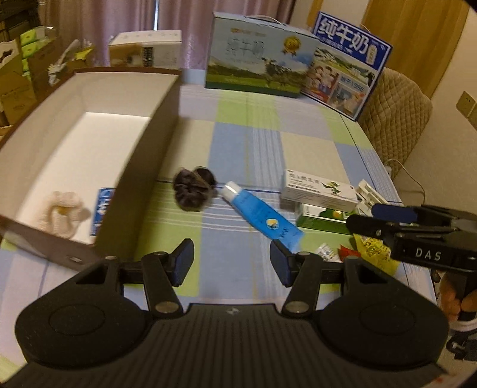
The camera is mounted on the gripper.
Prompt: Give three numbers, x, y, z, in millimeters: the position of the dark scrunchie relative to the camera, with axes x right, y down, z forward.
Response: (-52, 3, 298)

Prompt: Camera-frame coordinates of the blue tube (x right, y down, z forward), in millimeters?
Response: (42, 39, 307)

